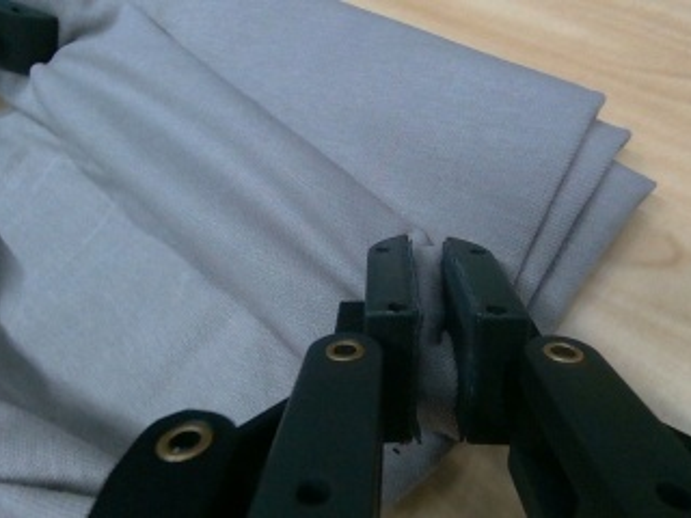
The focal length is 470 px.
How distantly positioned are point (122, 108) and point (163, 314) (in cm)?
8.7

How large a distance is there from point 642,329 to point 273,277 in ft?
0.278

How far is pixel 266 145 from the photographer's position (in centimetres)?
12.8

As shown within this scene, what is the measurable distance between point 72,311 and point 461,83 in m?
0.117

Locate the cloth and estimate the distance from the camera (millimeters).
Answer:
[279,182], 117 millimeters

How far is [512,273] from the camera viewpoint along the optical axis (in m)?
0.090

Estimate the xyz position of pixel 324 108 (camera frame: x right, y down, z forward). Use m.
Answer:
(-0.006, -0.044, 0.138)

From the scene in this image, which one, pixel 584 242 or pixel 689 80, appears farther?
pixel 689 80

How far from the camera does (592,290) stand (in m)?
0.099

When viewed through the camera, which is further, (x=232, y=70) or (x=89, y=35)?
(x=89, y=35)

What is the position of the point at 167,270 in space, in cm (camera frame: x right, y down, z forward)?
(-4.5, 0.3, 12.2)

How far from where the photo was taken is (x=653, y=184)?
10.9cm

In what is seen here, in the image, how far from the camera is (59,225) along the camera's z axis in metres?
0.149

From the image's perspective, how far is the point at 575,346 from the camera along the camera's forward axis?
0.069 metres

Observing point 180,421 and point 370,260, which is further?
point 370,260

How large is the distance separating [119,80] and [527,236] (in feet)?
0.495

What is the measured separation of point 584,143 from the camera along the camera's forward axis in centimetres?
10.2

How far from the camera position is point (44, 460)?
0.319ft
